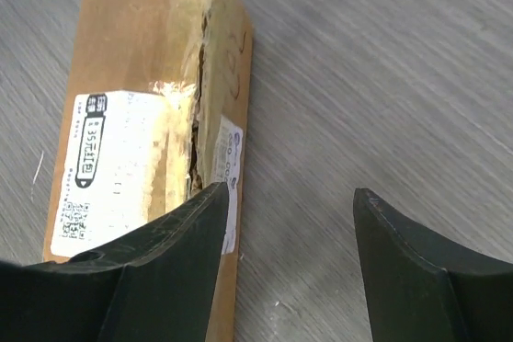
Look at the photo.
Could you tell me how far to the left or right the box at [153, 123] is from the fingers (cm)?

Left by 6 centimetres.

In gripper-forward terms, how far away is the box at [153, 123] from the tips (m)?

0.03 metres.

